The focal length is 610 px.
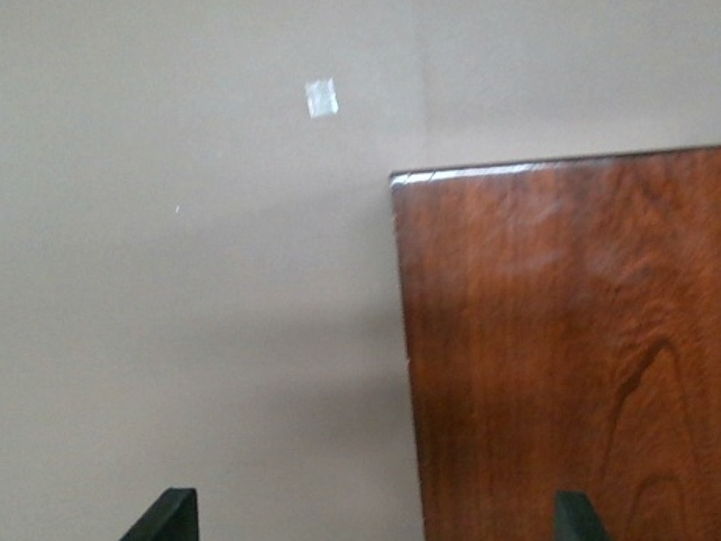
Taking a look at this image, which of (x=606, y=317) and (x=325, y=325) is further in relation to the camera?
(x=325, y=325)

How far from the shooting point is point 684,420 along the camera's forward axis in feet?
1.19

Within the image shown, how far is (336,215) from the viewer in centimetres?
56.6

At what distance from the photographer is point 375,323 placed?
577mm

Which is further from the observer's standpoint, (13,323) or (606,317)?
(13,323)

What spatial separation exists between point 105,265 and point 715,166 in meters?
0.51

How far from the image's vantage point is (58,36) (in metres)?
0.56

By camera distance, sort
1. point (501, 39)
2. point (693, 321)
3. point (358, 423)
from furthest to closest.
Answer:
point (358, 423), point (501, 39), point (693, 321)

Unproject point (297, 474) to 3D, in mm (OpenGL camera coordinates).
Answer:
(-62, -202, -603)

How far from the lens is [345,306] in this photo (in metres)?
0.58

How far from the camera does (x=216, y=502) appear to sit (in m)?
0.61

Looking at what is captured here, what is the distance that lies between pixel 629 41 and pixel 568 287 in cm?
30.3

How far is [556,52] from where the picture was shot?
21.01 inches

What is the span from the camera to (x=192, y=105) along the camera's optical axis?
56.2 cm

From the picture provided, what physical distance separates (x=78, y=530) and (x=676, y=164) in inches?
25.02

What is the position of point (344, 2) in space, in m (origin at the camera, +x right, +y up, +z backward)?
(-0.014, 0.238, -0.541)

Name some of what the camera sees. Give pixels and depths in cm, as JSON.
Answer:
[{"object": "box", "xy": [612, 393], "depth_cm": 36.2}]

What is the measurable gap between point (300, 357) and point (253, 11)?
31.8 centimetres
